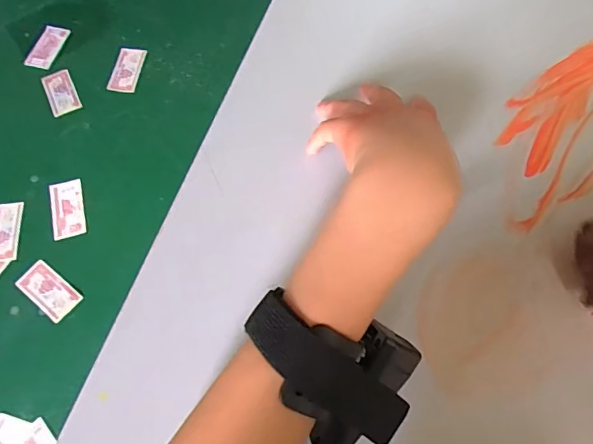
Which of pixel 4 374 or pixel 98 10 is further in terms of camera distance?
pixel 98 10

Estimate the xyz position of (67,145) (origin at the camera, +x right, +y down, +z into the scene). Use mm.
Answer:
(-603, -203, 1178)

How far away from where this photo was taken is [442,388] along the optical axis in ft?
0.873

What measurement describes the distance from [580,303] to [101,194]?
108.2 cm

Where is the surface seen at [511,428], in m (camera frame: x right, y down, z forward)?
(0.124, 0.119, 0.258)

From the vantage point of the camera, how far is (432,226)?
0.201 m

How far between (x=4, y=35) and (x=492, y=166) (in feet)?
4.703

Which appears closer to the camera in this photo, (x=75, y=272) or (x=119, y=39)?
(x=75, y=272)

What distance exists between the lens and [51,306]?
3.254ft

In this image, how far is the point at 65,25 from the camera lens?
1.283m

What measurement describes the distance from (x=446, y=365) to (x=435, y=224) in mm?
113

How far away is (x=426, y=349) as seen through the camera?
0.273m

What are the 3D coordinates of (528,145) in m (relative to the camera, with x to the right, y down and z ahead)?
(0.167, -0.055, 0.323)

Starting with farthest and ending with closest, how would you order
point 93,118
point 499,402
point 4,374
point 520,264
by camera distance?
point 93,118, point 4,374, point 520,264, point 499,402

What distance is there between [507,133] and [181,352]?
0.931ft

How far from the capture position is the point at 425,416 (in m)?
0.261

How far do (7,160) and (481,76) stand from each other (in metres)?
1.201

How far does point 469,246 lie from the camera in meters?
0.298

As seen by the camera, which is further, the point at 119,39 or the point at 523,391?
the point at 119,39

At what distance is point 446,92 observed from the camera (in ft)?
1.141

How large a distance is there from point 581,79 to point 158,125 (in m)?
1.041

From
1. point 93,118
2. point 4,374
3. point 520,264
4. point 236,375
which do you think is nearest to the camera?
point 236,375

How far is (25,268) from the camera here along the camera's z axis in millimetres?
1039
